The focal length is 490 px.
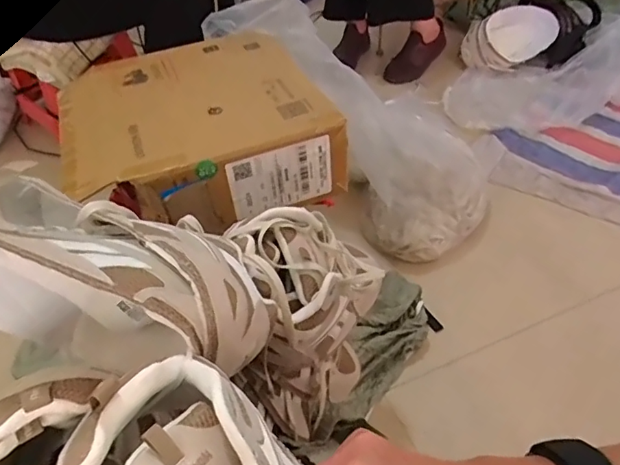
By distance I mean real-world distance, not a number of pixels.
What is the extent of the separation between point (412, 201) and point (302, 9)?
410 millimetres

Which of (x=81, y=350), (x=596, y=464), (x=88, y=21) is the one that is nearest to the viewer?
(x=596, y=464)

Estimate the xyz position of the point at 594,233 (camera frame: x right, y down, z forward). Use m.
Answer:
(0.603, 0.002, 1.033)

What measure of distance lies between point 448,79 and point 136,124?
1123 mm

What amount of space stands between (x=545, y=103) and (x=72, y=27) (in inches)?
49.66

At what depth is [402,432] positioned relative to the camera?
2.473ft

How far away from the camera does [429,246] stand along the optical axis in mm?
936

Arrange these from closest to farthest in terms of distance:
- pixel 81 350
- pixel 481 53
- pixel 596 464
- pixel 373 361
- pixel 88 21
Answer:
pixel 596 464 < pixel 81 350 < pixel 373 361 < pixel 88 21 < pixel 481 53

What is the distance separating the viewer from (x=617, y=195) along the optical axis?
3.530 ft

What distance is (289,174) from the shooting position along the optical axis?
2.313ft

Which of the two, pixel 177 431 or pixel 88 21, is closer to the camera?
pixel 177 431

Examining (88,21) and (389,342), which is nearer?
(389,342)

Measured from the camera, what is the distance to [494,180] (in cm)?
111.7

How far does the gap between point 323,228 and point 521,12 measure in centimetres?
135.6

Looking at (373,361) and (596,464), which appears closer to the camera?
(596,464)

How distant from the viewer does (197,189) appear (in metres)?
0.65

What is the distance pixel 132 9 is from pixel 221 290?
0.99m

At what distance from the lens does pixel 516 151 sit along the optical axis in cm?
122.9

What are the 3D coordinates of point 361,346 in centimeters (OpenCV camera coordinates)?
(8.2, 18.2, 77.8)

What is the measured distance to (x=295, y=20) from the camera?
0.88 meters

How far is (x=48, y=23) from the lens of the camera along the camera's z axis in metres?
1.18

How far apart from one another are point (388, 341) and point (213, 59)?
22.20 inches

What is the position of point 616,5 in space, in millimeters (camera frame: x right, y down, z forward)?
(987, -729, 1571)
